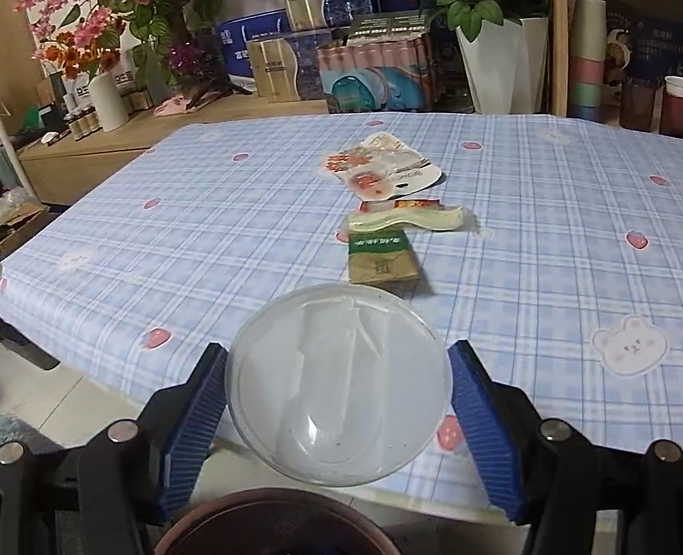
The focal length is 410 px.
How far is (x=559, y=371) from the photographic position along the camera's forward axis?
25.1 centimetres

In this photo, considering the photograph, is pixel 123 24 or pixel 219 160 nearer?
pixel 219 160

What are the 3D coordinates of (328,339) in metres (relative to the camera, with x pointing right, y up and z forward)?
(-0.004, -0.019, 0.125)

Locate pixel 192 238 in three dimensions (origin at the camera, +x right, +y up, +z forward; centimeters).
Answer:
(-17.3, 4.3, 45.5)

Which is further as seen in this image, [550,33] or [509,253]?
[550,33]

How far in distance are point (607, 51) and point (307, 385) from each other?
0.864 metres

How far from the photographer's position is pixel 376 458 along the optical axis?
0.108m

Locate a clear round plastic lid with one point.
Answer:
(339,385)

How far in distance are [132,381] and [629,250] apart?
1.538 feet

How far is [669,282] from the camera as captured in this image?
281 millimetres

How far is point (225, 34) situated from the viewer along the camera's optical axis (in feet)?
3.222

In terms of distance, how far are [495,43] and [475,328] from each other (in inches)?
19.69

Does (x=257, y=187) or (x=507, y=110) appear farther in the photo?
(x=507, y=110)

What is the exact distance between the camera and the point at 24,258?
50.3 centimetres

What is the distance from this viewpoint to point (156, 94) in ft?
4.017

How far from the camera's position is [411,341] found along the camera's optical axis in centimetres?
12.7

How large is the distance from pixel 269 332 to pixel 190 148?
69.2cm

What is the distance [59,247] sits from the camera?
0.506m
